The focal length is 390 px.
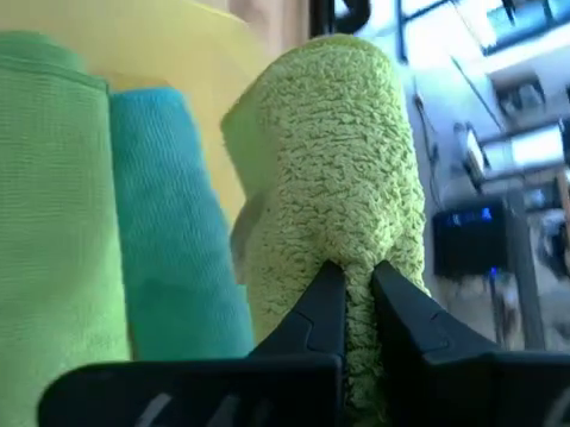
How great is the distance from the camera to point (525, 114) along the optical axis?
3.651 metres

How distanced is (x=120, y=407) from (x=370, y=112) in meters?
0.098

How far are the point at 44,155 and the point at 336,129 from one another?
0.099 meters

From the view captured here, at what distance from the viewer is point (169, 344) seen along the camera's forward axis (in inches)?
7.30

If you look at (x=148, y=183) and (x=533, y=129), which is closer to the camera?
(x=148, y=183)

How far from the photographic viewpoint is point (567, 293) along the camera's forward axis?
257.6 centimetres

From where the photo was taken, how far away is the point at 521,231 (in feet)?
8.568

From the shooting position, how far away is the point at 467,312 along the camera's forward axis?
285.7 centimetres

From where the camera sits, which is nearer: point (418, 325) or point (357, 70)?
point (418, 325)

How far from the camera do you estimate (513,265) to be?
8.266 feet

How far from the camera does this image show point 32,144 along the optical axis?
136mm

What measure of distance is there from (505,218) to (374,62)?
9.387 feet

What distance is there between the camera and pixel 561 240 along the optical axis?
267.4cm

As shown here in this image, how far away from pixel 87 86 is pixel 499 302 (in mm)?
3135

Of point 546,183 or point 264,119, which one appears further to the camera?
point 546,183

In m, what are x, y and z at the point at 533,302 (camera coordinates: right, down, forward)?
(1.692, 0.607, 2.467)

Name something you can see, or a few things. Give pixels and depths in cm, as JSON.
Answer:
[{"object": "rolled lime-green towel", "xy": [350, 256], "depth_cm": 9.4}]

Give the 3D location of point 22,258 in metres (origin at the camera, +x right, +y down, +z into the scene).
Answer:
(-0.081, 0.014, 0.126)
